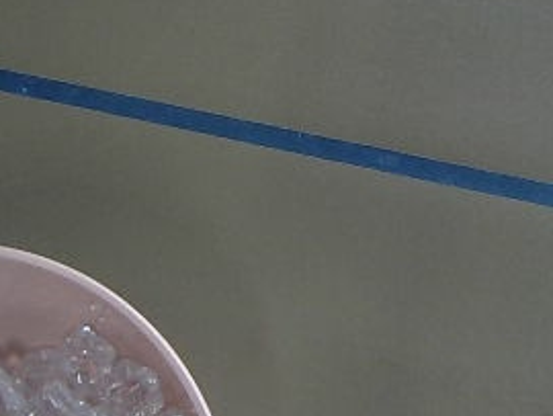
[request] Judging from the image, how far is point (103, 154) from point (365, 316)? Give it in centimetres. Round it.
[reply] approx 14 cm
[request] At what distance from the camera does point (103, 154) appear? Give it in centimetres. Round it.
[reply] Its depth is about 44 cm.
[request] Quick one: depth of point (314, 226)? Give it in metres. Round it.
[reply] Maybe 0.42 m.
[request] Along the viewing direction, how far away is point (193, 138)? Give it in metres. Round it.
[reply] I'd say 0.43 m.
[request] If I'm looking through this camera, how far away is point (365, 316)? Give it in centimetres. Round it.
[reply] About 41 cm.
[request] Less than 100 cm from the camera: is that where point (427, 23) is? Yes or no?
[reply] yes
